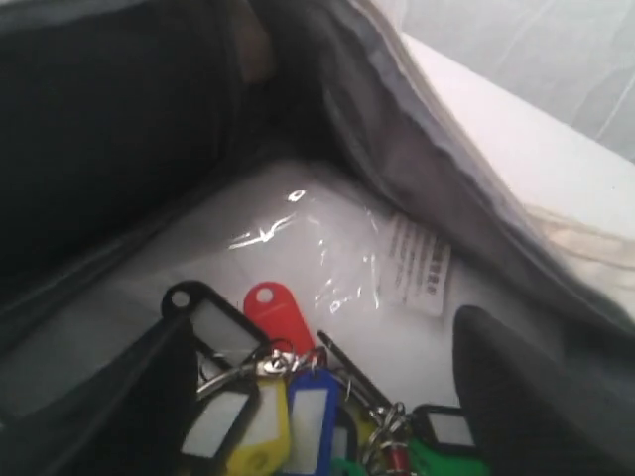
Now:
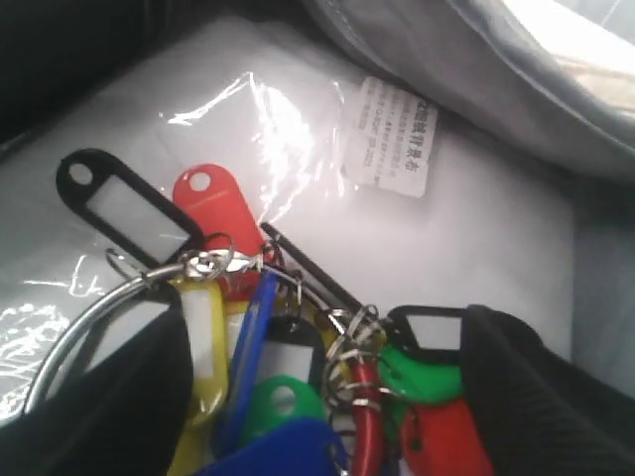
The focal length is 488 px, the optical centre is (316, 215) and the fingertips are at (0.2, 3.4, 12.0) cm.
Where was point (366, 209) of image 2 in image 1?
[396, 322]
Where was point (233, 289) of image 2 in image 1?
[291, 381]
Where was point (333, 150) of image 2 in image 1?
[370, 272]
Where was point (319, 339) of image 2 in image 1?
[352, 423]
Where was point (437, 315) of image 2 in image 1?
[450, 414]
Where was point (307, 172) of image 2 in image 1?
[348, 289]
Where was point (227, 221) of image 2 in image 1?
[286, 328]
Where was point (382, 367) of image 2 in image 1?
[412, 456]
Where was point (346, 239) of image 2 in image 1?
[378, 345]
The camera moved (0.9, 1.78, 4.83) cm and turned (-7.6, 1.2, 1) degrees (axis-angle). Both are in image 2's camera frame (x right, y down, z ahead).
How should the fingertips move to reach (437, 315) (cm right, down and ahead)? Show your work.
In image 1: (450, 414)
Lens distortion: small, but the point shifts too little to triangulate reliably
Depth by eye ≈ 14.8 cm
Right of the camera = (x - centre x) * depth / focal length = (437 - 316) * 14.8 / 488 = 3.7 cm
Down from the camera = (y - centre y) * depth / focal length = (315 - 215) * 14.8 / 488 = 3.0 cm
From the fingertips = (right, down, depth) - fingertips = (3.7, 3.0, 14.8) - (0.2, 3.4, 12.0) = (3.5, -0.4, 2.8) cm
Would closing now pinch that exact spot? no
